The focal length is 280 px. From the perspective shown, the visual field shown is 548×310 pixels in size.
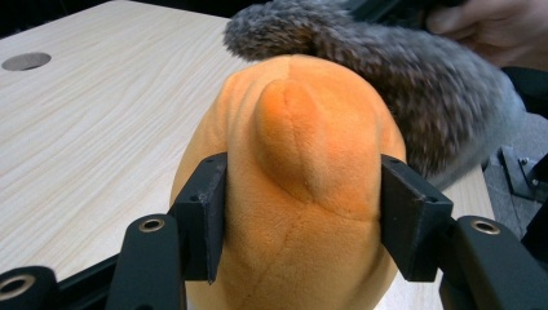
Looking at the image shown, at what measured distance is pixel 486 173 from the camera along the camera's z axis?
1194mm

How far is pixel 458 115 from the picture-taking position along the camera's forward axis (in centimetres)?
11.3

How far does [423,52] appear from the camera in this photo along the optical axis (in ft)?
0.374

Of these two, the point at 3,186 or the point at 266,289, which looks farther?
the point at 3,186

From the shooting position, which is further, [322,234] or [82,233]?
[82,233]

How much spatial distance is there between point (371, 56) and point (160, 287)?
0.111 metres

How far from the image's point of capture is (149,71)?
34.0 cm

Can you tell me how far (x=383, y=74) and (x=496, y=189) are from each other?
134.4cm

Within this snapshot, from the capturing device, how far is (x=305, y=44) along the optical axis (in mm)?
125

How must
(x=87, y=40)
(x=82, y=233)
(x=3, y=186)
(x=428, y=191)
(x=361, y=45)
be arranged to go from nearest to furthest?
1. (x=428, y=191)
2. (x=361, y=45)
3. (x=82, y=233)
4. (x=3, y=186)
5. (x=87, y=40)

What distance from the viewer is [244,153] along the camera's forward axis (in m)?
0.082

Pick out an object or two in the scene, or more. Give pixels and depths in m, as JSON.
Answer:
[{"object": "orange plush", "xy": [297, 194], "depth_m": 0.077}]

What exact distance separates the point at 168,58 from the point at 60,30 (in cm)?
19.4

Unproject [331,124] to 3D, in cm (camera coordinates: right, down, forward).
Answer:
(1.6, -0.8, 7.7)

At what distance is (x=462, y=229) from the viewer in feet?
0.200

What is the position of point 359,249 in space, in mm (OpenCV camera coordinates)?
(24, 27, 79)

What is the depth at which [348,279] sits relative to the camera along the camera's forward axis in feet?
0.259

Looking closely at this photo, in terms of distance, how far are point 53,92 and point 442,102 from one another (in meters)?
0.360
